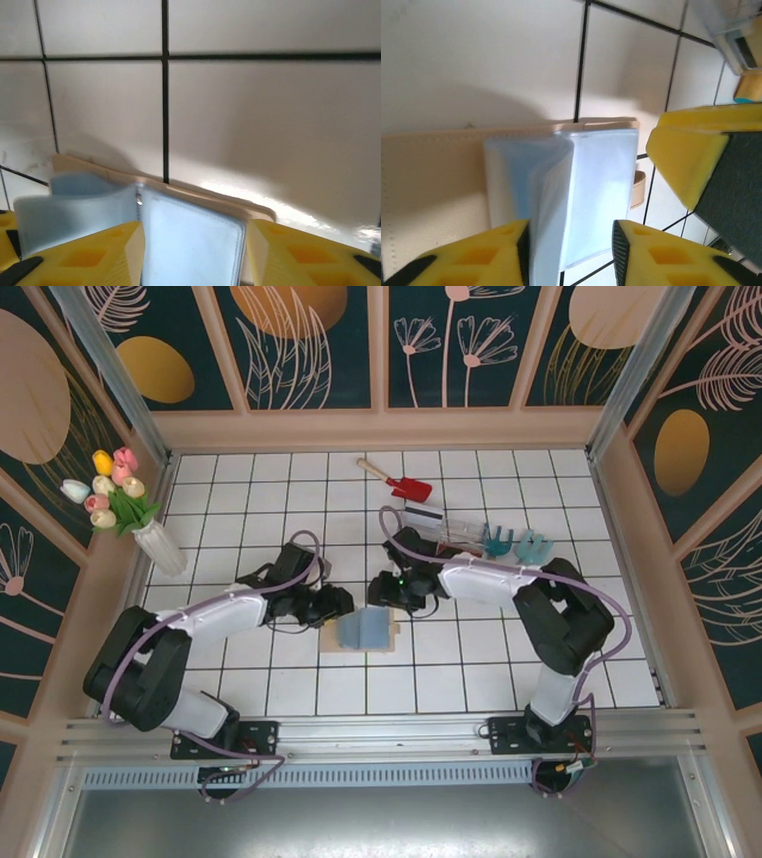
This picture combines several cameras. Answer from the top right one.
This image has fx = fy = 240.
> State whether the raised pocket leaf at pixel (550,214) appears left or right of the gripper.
Left.
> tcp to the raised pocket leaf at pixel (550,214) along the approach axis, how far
1.3 cm.
